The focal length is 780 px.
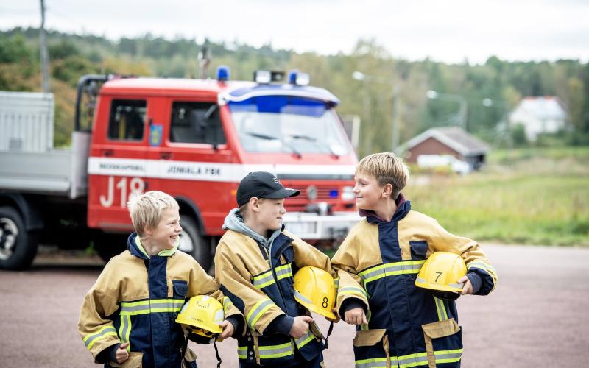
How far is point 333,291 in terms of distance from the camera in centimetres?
411

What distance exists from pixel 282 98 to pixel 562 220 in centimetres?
1161

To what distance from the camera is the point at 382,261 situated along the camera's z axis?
411 centimetres

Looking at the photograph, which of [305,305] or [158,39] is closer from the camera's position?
[305,305]

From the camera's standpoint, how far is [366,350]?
4.09 metres

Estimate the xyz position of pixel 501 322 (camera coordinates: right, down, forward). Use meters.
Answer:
(2.30, 1.53, 8.65)

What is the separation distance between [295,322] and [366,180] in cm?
87

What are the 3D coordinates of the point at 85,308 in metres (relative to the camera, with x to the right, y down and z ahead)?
(-1.06, 0.63, 3.94)

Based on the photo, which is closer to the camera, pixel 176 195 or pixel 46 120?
pixel 176 195

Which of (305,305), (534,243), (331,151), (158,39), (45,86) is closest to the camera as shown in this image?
(305,305)

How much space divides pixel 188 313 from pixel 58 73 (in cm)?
2962

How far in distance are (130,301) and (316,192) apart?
21.4 ft

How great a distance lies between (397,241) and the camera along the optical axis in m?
4.12

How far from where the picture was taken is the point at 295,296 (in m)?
4.11

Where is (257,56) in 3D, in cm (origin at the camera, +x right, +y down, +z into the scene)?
(-319, -1097, 6700)

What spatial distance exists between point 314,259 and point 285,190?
404mm

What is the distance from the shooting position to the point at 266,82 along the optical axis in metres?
10.8

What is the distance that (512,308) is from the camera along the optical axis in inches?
375

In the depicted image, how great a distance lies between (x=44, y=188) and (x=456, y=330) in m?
8.18

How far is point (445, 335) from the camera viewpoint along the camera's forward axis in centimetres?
405

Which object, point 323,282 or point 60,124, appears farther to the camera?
point 60,124

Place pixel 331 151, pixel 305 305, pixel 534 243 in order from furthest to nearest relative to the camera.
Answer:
pixel 534 243 > pixel 331 151 > pixel 305 305

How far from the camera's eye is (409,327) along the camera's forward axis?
4043 millimetres
